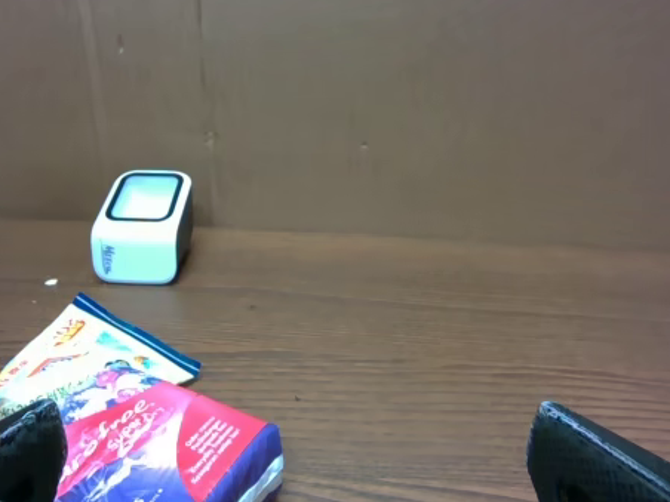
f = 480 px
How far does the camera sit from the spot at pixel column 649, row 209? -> 63.3 cm
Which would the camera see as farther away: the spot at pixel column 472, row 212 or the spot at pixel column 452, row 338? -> the spot at pixel column 472, row 212
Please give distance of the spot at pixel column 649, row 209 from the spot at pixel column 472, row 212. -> 21.7 cm
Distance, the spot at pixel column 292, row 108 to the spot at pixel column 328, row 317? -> 27.2 cm
